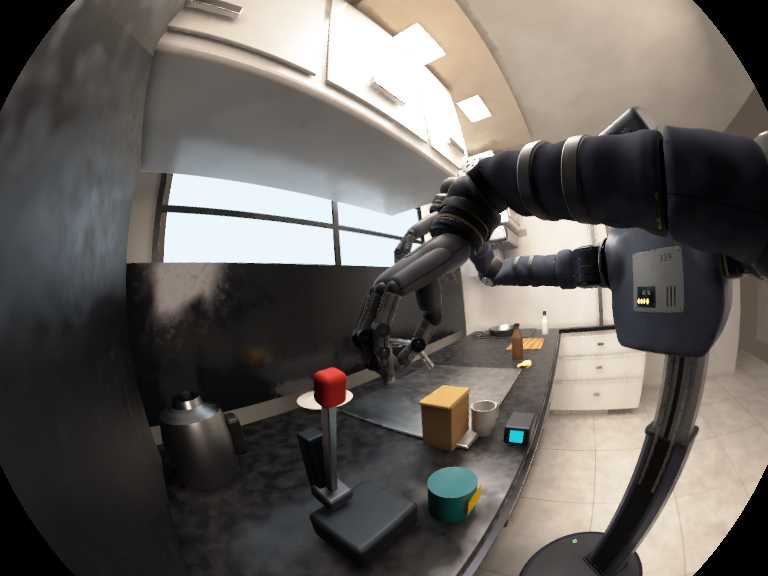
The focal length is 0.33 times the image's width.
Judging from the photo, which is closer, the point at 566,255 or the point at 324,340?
the point at 566,255

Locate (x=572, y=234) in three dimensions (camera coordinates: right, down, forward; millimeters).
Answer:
(1719, -488, 1846)

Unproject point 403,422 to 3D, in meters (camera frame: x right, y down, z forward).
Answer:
(0.067, 0.463, 0.792)

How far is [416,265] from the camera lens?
221 mm

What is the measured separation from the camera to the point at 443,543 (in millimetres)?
281

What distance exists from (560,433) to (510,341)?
3.374ft

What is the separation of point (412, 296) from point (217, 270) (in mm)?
1335

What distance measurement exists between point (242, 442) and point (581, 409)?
2658 millimetres

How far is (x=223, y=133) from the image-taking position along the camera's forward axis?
527 millimetres

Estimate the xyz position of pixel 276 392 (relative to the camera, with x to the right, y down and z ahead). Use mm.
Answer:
(-483, 469, 1009)

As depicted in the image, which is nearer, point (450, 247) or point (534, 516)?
point (450, 247)

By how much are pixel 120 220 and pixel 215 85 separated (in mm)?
388

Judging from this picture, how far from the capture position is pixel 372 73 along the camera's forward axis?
2.041 feet

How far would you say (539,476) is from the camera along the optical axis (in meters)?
1.184

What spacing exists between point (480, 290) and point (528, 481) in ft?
6.041

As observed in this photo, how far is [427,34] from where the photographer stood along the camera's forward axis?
781 millimetres

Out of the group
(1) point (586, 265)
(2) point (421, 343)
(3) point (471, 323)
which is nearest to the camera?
(2) point (421, 343)

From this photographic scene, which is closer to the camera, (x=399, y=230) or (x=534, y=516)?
(x=534, y=516)

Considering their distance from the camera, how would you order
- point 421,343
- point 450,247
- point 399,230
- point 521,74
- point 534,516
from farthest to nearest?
point 399,230, point 521,74, point 534,516, point 421,343, point 450,247

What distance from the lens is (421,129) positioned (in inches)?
31.85

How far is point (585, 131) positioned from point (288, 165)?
2482mm

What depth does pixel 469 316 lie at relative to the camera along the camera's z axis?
2.582m

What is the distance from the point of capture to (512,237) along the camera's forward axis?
1.982 metres
